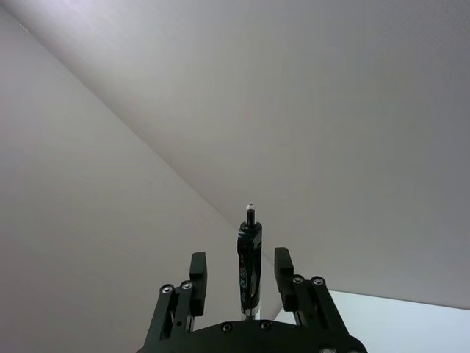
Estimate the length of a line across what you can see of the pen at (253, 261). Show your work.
Physical span ≈ 1.3 cm
Endpoints: (239, 261), (261, 261)
Span in pixels = 261 − 239 = 22 px
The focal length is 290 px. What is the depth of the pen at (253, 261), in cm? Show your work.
Depth = focal length × physical span / span in pixels = 290 × 1.3 / 22 = 17.1 cm
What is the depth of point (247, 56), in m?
0.34
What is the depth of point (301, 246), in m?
0.63
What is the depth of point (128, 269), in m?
0.71
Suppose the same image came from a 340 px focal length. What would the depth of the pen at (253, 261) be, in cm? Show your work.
Depth = focal length × physical span / span in pixels = 340 × 1.3 / 22 = 20.1 cm
